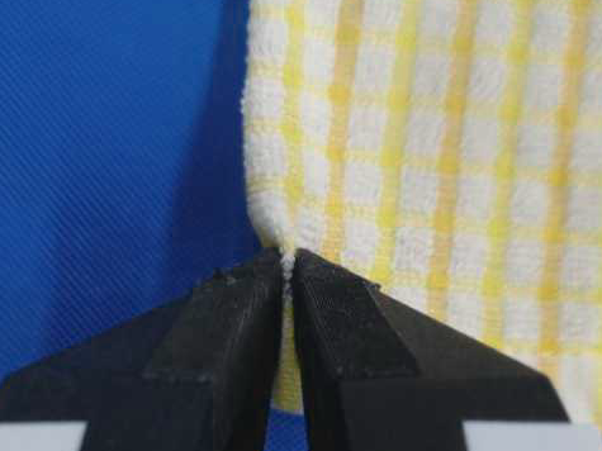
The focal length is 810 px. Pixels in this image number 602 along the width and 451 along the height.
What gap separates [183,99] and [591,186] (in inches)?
3.75

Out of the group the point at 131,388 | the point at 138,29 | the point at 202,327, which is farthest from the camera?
the point at 138,29

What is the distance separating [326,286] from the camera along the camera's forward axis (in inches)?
5.21

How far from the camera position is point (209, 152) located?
17.9 cm

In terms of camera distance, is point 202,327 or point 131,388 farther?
point 202,327

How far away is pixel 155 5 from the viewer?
0.178 m

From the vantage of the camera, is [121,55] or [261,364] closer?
[261,364]

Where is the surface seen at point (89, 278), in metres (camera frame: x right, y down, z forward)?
(-0.046, 0.012, 0.175)

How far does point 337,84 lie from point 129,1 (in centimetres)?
4.9

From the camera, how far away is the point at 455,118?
7.24 inches

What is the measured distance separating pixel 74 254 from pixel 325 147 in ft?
0.196

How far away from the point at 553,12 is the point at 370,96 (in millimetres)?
47

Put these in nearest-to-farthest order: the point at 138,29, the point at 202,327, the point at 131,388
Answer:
the point at 131,388 → the point at 202,327 → the point at 138,29

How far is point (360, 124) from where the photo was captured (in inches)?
7.12

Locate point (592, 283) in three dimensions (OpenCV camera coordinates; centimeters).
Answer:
(6.7, 1.3, 18.8)

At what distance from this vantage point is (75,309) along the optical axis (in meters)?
0.175

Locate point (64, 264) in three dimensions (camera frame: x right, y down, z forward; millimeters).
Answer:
(-52, 8, 175)

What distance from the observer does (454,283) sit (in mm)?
182

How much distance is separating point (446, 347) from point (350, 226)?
0.263ft

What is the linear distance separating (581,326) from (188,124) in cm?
10.1

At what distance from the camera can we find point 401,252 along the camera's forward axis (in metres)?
0.180

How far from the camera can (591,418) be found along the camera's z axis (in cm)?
18.4

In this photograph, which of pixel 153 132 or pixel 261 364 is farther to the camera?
pixel 153 132
